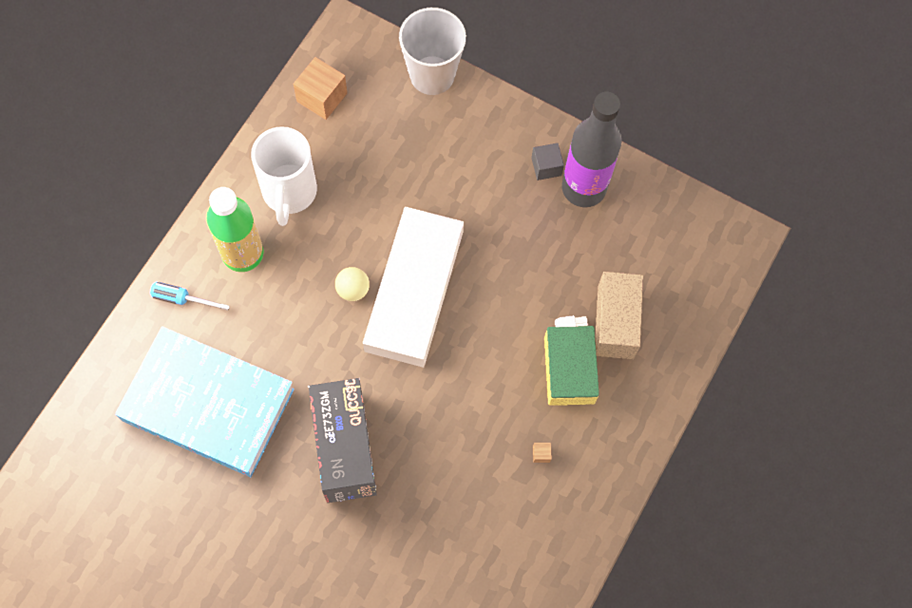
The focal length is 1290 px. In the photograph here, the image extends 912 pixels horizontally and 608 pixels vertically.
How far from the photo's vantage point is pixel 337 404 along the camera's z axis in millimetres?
1516

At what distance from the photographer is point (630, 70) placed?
2729mm

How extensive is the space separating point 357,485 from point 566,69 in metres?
1.47

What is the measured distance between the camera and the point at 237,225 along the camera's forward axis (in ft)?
5.02

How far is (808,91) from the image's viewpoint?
8.925 feet

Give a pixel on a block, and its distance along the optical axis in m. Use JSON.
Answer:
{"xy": [541, 452], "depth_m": 1.560}

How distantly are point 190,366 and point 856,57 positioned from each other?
177.2 centimetres

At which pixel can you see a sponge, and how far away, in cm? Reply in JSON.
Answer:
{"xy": [571, 365], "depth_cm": 157.6}

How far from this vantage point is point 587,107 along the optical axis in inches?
106.20

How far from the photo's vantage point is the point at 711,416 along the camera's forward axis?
248.2 centimetres

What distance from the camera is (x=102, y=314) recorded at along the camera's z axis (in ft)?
8.29

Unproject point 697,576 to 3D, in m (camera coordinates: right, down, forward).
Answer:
(0.448, 0.504, 2.381)

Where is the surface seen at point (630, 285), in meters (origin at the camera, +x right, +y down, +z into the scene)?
(0.216, -0.023, 1.596)

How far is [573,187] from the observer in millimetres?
1649

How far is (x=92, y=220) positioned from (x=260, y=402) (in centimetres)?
117.8

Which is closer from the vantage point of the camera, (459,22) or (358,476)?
(358,476)

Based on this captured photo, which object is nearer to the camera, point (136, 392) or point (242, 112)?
point (136, 392)

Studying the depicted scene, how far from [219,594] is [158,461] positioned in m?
0.18

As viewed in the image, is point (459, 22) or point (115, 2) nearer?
point (459, 22)
